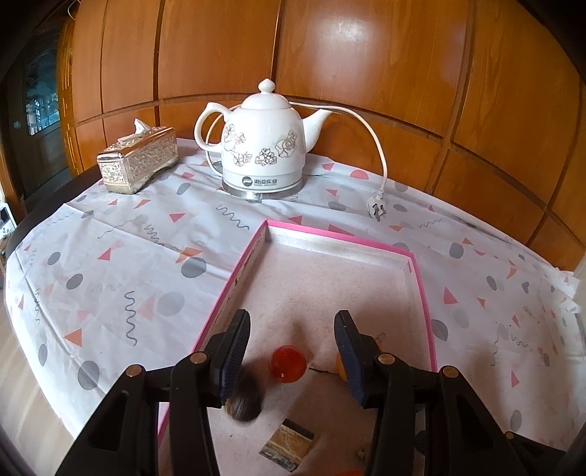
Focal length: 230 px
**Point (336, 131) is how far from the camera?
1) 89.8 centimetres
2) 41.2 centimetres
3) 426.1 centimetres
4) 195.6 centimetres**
2

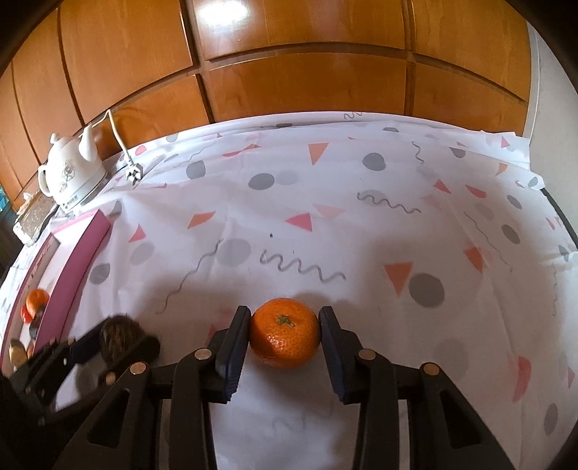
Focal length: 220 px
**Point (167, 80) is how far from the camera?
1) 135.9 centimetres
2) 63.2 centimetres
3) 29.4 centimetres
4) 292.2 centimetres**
3

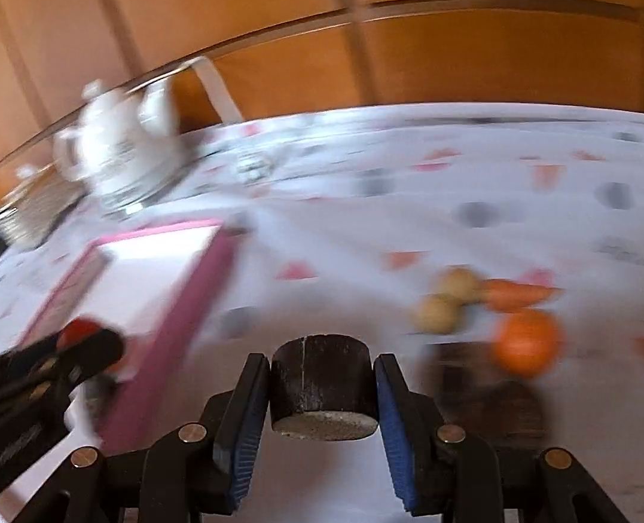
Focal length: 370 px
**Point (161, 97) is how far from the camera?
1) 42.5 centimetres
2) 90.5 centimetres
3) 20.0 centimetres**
1

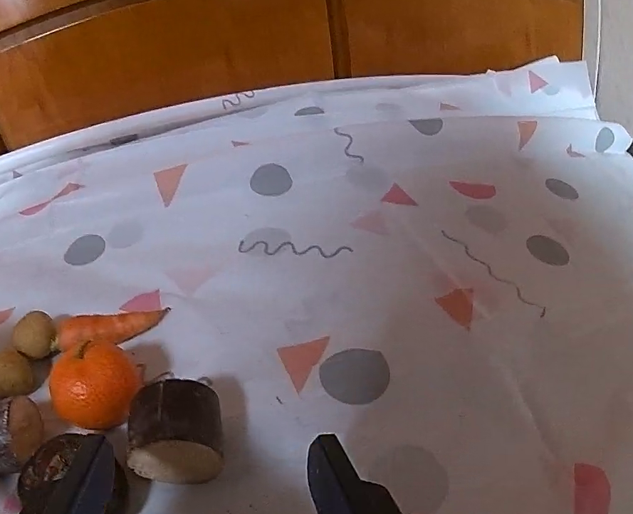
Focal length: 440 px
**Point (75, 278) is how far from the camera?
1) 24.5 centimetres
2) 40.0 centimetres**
1

